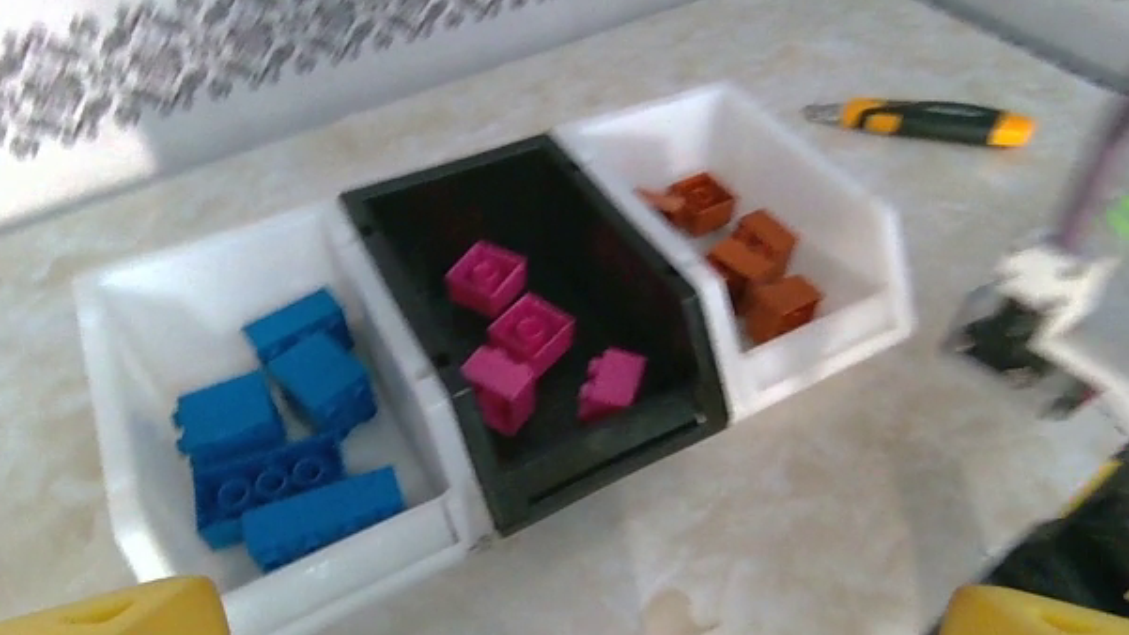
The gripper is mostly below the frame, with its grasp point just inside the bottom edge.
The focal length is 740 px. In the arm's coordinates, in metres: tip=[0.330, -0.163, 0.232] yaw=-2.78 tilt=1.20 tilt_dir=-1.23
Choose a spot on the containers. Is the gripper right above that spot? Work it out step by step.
Containers: at (138, 337)
Spot straight below the gripper: below the image
Error right in the image ≈ -0.196 m
Error up in the image ≈ 0.192 m
Image right, in the arm's axes = (cos(yaw), sin(yaw)) = (cos(-2.78), sin(-2.78)) = (-0.935, -0.354)
Image up, in the arm's axes = (-sin(yaw), cos(yaw)) = (0.354, -0.935)
Move = error right × image right + error up × image up = -0.196 × (-0.935, -0.354) + 0.192 × (0.354, -0.935) = (0.251, -0.110) m
New position = tip + move = (0.330, -0.163) + (0.251, -0.110) = (0.581, -0.273) m
Distance to move = √(0.251² + (-0.110)²) = 0.274 m
Lined up (within 0.02 m)? 0.274 ≥ 0.02, so no
